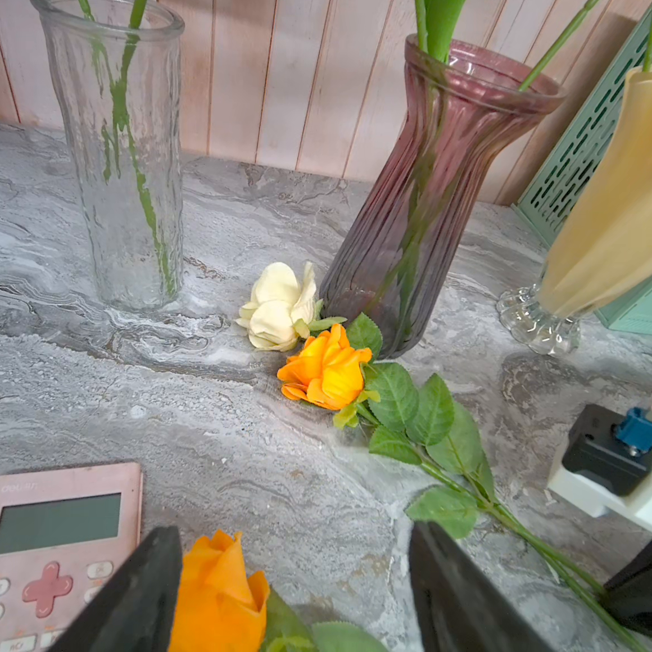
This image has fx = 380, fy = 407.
Q: If this photo were cut into a left photo and a right photo, which one, left or right, would the pink calculator mostly be missing from?
(1) right
(2) left
A: (1)
Q: After an up-down flip of the picture, where would the pink calculator sit relative to the orange rose at <321, 374>: left or right?
(1) right
(2) left
A: (2)
Q: If y counts upward from the bottom of the image, does max(y of the pink calculator, y of the orange rose at <321, 374>) equal the y of the pink calculator?
(1) yes
(2) no
A: (2)
